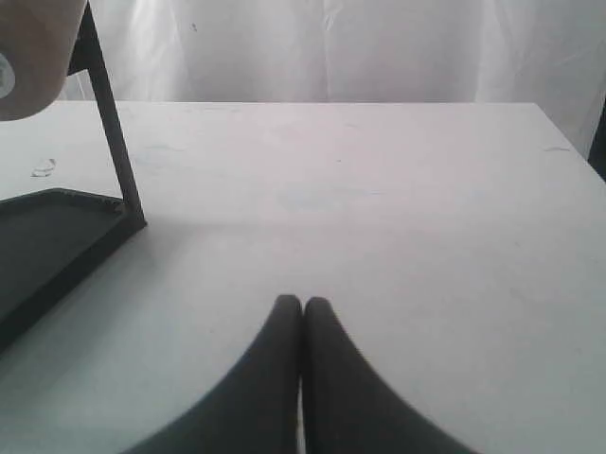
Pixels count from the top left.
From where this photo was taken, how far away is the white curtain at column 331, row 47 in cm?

75.1

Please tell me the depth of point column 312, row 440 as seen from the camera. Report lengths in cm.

8.3

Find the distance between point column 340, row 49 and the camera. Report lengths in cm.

75.1

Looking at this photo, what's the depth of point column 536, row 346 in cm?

31.3

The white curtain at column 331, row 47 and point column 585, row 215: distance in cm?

46.2

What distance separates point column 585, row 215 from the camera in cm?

44.0

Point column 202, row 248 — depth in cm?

42.2

